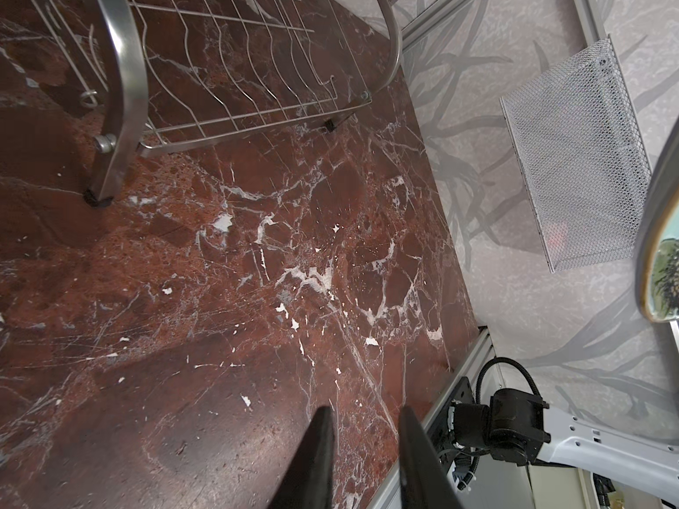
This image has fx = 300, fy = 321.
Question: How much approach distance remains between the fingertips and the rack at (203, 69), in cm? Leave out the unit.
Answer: 30

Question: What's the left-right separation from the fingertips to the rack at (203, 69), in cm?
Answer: left: 17

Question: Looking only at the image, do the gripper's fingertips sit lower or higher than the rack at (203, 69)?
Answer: lower

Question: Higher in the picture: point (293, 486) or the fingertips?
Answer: the fingertips

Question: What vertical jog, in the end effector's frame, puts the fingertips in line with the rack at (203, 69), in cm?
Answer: up: 11

